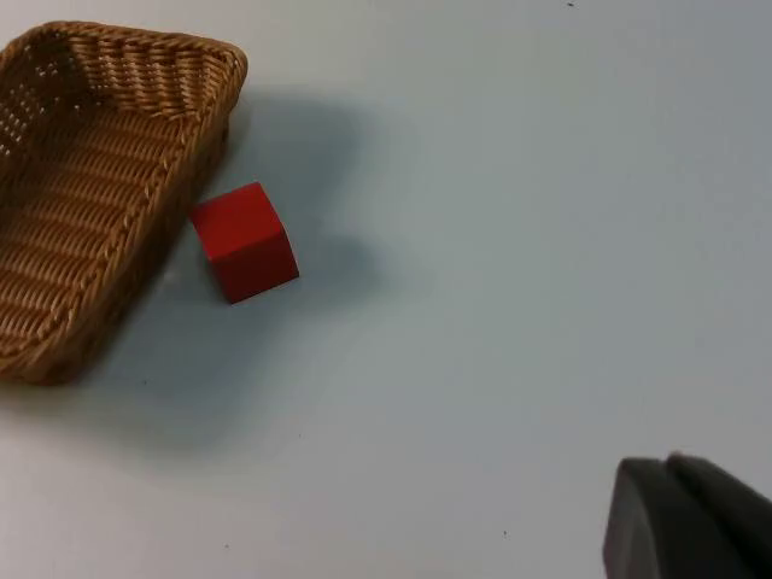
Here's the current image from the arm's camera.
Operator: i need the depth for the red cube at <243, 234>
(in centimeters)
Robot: About 44.9 centimeters from the camera.
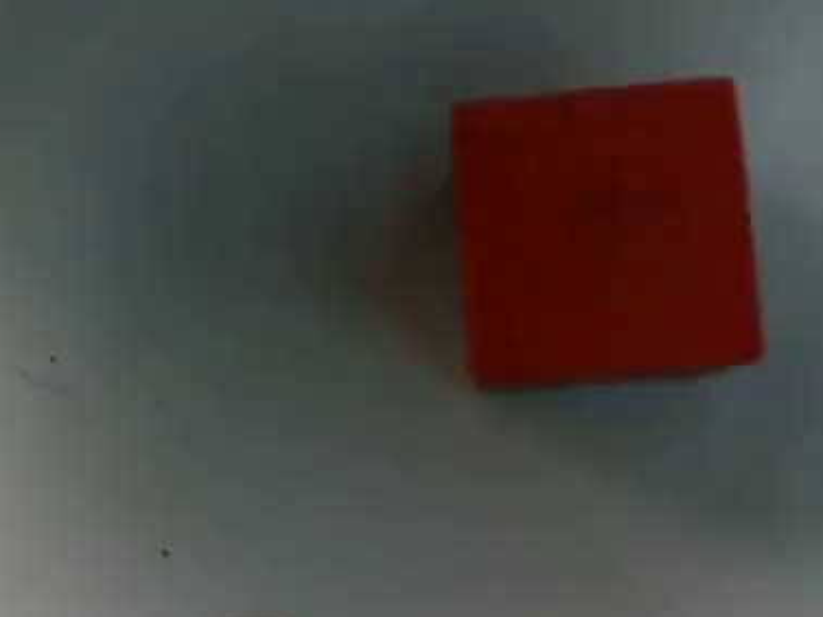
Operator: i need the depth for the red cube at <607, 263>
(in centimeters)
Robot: About 23.1 centimeters from the camera.
